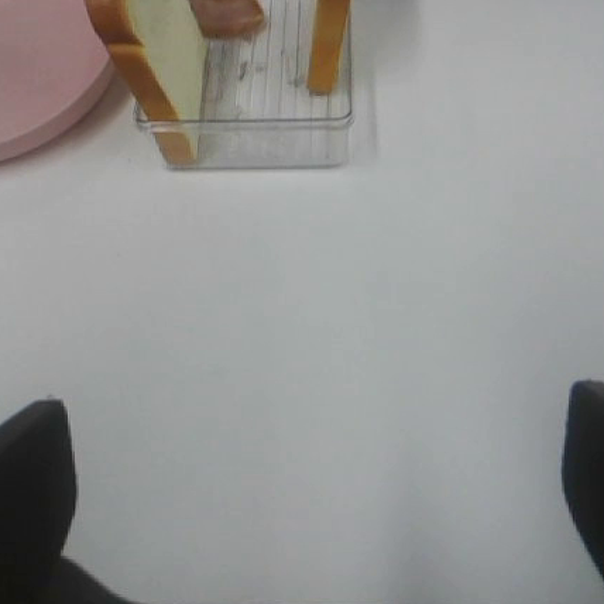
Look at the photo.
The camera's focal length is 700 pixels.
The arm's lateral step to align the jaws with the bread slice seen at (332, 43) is 2.2 centimeters right.
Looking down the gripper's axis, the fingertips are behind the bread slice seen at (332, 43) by 36.6 centimeters.
